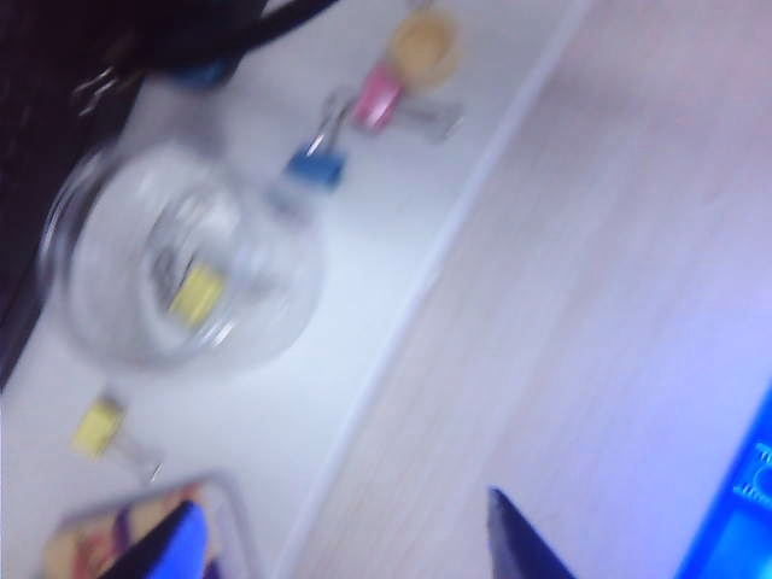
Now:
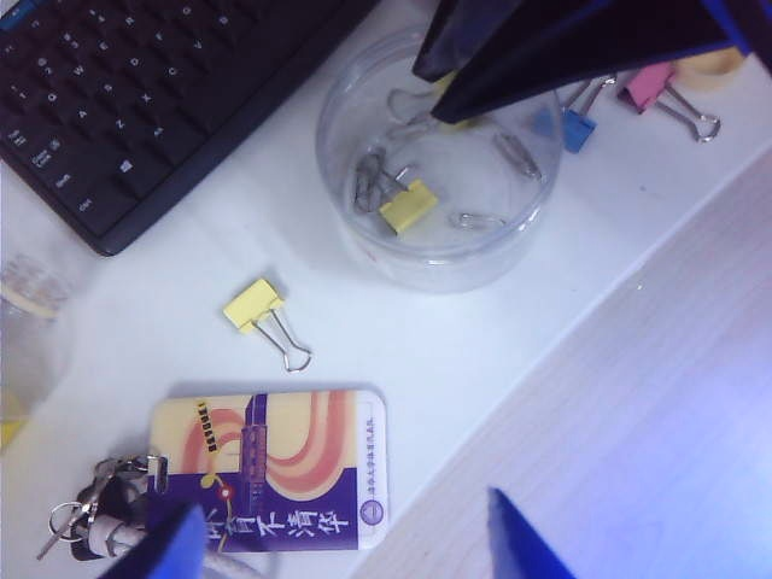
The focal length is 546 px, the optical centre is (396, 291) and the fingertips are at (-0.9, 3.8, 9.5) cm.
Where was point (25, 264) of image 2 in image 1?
out of view
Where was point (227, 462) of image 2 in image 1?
out of view
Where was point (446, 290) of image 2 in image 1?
[259, 358]
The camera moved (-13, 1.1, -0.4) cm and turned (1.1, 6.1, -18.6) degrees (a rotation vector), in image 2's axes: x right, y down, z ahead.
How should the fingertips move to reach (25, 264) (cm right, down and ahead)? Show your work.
Same point in image 1: out of view, so can't triangulate
Estimated depth ≈ 26.3 cm
Right of the camera ≈ -17.7 cm
Down from the camera ≈ -1.3 cm
From the fingertips = (right, down, depth) − fingertips = (-17.7, -1.3, 26.3) − (-0.9, 3.8, 9.5) = (-16.8, -5.1, 16.8) cm
Would the fingertips close on that exact spot? no
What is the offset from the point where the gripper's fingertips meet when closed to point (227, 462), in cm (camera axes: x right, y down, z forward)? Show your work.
Same point in image 1: out of view, so can't triangulate
Estimated depth ≈ 25.4 cm
Right of the camera = (x − centre x) × depth ÷ focal length = (227 − 396) × 25.4 ÷ 546 = -7.9 cm
Down from the camera = (y − centre y) × depth ÷ focal length = (462 − 291) × 25.4 ÷ 546 = 8.0 cm
From the fingertips = (right, down, depth) − fingertips = (-7.9, 8.0, 25.4) − (-0.9, 3.8, 9.5) = (-7.0, 4.2, 15.9) cm
Would the fingertips close on that exact spot? no
